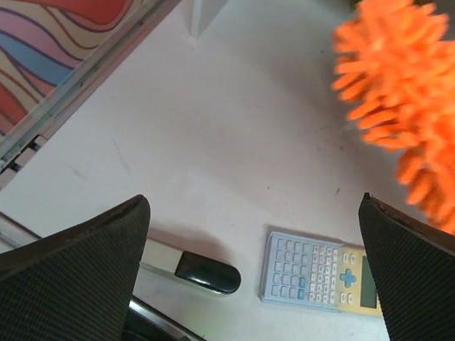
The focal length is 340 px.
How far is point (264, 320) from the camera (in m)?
0.383
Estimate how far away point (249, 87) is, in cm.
46.3
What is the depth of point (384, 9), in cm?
20.3
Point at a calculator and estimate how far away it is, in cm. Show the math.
Pixel: (317, 273)
Edges: (319, 309), (329, 241)
Size in pixels = √((329 − 319)² + (309 − 241)²) = 69 px
Real size ≈ 7.8 cm
Depth = focal length × real size / size in pixels = 340 × 7.8 / 69 = 38.4 cm
